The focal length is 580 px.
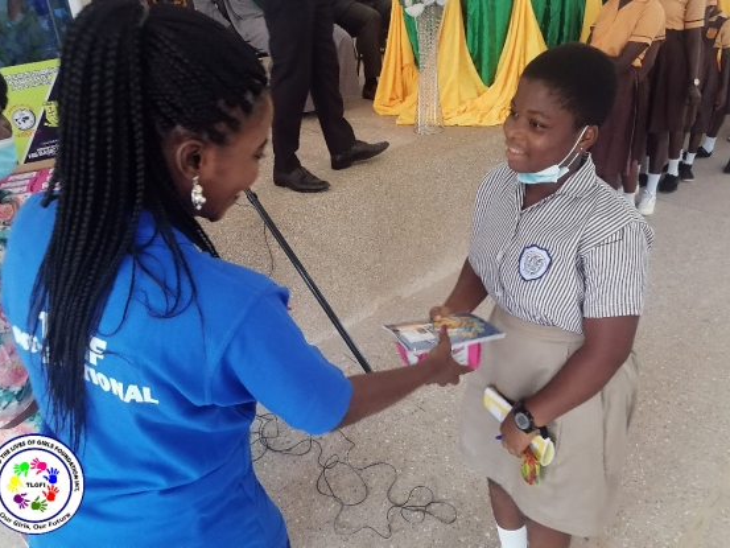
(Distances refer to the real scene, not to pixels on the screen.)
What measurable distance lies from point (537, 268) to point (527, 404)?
26 cm

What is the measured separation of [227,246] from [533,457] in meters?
1.44

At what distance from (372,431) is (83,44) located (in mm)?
1564

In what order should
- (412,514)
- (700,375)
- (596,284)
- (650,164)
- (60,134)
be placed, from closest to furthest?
(60,134) → (596,284) → (412,514) → (700,375) → (650,164)

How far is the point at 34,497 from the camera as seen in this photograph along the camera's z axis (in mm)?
779

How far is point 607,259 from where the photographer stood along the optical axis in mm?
963

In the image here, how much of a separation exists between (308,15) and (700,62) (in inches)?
86.8

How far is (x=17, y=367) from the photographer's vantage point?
1.08m

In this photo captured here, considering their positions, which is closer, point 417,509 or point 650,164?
point 417,509

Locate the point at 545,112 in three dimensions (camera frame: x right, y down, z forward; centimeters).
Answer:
(32, -28, 102)

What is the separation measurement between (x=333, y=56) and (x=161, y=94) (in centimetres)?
194

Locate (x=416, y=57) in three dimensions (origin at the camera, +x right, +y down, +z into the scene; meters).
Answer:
(0.32, -1.34, 3.62)

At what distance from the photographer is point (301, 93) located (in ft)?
7.52

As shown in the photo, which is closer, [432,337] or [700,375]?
[432,337]

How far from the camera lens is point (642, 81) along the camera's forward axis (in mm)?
2961

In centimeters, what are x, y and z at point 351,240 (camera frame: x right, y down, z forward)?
(-6, -14, 247)

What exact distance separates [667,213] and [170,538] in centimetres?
337

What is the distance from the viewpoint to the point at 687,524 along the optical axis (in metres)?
1.56

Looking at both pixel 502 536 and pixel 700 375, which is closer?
pixel 502 536

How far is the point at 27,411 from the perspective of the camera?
112 centimetres

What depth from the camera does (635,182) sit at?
129 inches

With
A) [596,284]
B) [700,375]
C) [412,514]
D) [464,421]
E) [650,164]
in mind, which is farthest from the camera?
[650,164]

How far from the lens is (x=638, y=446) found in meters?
1.82
